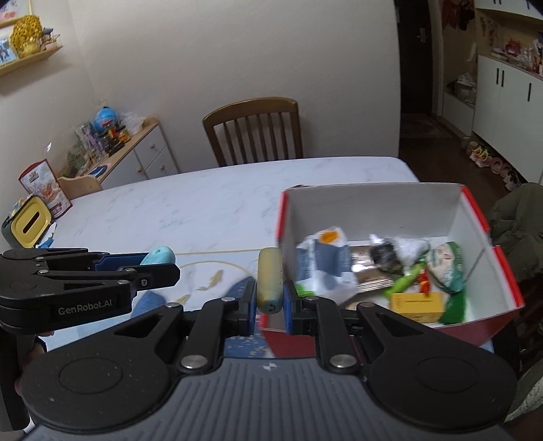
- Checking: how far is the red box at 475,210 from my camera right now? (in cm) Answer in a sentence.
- The z-distance from the camera to the red box at 475,210 is 25.7 centimeters.
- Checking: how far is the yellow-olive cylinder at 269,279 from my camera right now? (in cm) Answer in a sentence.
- The z-distance from the camera to the yellow-olive cylinder at 269,279 is 14.2 centimeters.
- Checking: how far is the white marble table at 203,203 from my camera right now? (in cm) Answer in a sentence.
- The z-distance from the camera to the white marble table at 203,203 is 56.4 centimeters.
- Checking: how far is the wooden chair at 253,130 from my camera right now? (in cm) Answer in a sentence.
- The z-distance from the camera to the wooden chair at 253,130 is 116.8 centimeters.
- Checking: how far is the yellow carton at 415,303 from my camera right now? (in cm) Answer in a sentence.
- The z-distance from the camera to the yellow carton at 415,303 is 26.3 centimeters.
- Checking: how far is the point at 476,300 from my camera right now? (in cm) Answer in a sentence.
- The z-distance from the camera to the point at 476,300 is 24.7 centimeters.
